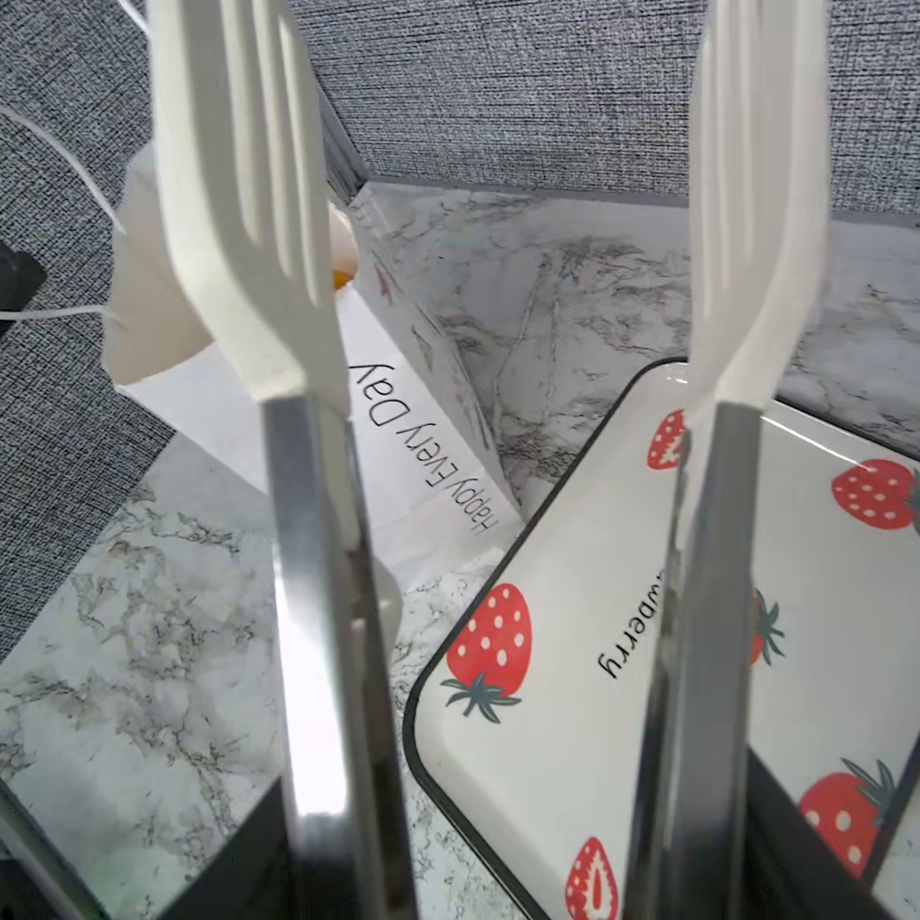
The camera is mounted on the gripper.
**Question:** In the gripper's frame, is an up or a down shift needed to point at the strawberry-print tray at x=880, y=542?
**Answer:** down

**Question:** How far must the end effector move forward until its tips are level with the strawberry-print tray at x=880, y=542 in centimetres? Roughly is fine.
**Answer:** 24

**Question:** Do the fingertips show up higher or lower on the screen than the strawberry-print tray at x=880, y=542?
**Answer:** lower

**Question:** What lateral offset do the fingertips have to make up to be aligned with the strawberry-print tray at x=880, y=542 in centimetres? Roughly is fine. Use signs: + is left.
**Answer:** -23

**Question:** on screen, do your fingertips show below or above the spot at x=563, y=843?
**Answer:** above

